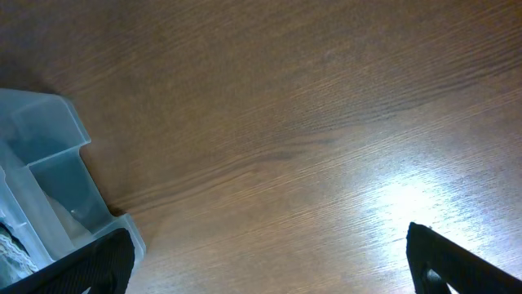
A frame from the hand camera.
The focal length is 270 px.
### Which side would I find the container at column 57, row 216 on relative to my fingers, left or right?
left

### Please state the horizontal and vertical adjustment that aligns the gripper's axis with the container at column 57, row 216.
left by 7.7 inches, down by 3.8 inches

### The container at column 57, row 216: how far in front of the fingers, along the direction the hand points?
5.1 inches

